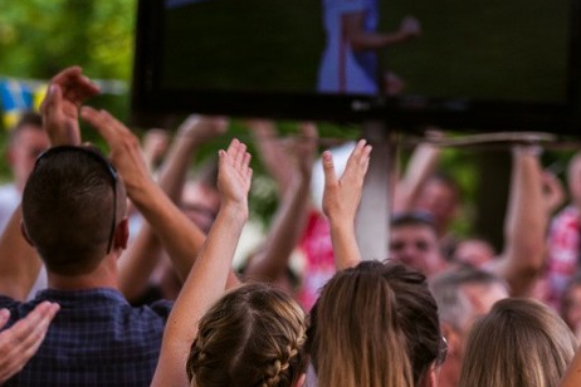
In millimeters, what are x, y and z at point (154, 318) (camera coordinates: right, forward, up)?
(-338, 6959, -310)

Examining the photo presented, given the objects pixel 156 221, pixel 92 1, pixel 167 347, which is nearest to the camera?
pixel 167 347

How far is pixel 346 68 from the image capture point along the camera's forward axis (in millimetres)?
8721

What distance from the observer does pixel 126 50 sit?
115 ft

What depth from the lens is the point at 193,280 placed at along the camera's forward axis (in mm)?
6399

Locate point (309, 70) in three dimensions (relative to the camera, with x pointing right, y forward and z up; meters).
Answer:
(0.06, 8.79, 0.38)

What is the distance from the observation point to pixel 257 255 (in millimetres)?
12497

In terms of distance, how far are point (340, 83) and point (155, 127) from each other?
86 centimetres

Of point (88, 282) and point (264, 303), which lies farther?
point (88, 282)

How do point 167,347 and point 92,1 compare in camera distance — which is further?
point 92,1

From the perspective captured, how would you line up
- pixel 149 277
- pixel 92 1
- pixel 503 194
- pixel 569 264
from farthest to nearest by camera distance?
pixel 92 1 > pixel 503 194 > pixel 569 264 > pixel 149 277

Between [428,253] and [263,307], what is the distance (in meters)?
7.49

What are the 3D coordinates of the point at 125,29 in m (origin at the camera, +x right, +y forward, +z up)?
(-2.05, 34.89, 2.03)

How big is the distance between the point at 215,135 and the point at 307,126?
1.15 feet

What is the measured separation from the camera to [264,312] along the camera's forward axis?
5.66m

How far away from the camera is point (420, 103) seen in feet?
28.2

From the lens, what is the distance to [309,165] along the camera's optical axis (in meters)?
10.3

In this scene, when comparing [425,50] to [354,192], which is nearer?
[354,192]

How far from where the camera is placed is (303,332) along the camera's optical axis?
5.66m

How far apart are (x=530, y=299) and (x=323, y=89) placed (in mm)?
2149

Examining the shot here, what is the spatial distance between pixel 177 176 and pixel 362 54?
1906mm

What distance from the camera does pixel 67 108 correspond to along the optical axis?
797 cm

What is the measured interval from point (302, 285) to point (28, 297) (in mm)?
10114
